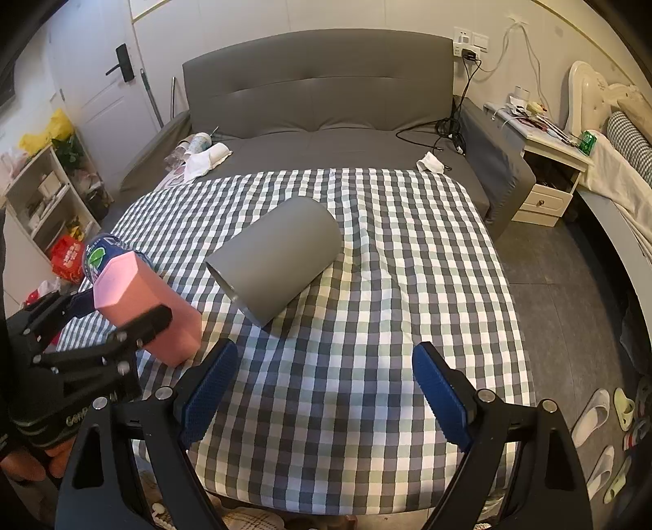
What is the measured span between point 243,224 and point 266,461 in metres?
0.251

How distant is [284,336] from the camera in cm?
20.1

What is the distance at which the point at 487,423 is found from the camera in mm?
54

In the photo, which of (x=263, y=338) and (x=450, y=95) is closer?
(x=263, y=338)

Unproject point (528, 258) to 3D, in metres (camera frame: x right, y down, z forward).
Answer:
(0.867, -0.064, 0.821)

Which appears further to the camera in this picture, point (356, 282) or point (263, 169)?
point (263, 169)

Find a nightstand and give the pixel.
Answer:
(550, 171)

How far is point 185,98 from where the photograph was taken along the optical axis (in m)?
0.886

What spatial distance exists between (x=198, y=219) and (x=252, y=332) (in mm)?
194

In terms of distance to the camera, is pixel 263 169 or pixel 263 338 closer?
pixel 263 338

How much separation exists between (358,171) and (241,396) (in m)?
0.311

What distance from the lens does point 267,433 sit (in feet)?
0.509

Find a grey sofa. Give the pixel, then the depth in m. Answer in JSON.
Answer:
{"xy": [326, 122], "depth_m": 0.899}

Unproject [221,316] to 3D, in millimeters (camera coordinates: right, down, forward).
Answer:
(-98, 40, 219)

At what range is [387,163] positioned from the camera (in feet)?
2.357

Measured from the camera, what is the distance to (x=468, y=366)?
0.173 meters

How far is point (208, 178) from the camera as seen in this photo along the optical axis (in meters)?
0.764

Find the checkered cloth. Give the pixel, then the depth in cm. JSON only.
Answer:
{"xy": [387, 306], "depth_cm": 21.1}

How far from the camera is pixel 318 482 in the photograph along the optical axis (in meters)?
0.132

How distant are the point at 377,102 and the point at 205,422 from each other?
3.494 feet
